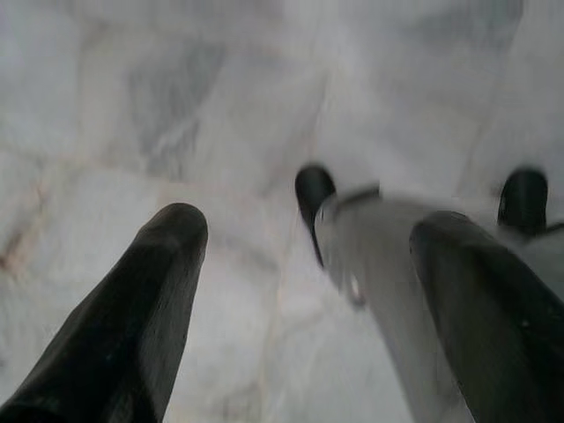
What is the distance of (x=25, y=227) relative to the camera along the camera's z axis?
24.27 inches

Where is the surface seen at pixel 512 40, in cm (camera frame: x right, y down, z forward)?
(36.7, -27.6, 56.5)

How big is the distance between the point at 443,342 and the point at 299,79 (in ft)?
1.809

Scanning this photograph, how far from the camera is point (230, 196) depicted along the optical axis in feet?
1.979

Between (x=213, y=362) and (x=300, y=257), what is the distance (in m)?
0.249

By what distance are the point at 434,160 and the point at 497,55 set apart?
0.631 ft

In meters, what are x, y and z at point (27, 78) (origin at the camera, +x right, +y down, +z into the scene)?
(-0.426, -0.223, 0.585)

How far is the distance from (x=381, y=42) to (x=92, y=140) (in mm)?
504

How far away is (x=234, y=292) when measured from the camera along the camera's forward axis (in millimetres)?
622

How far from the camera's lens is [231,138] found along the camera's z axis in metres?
0.592

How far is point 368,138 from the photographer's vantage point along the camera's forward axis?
1.934 ft

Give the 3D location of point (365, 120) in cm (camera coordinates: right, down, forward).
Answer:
(13.5, -15.2, 58.6)

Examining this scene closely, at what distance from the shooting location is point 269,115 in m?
0.587

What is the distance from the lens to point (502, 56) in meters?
0.569

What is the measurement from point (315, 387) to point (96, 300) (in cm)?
65.8

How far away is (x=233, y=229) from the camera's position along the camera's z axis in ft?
1.999

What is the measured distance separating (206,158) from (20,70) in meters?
0.340

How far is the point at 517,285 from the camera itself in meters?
0.066
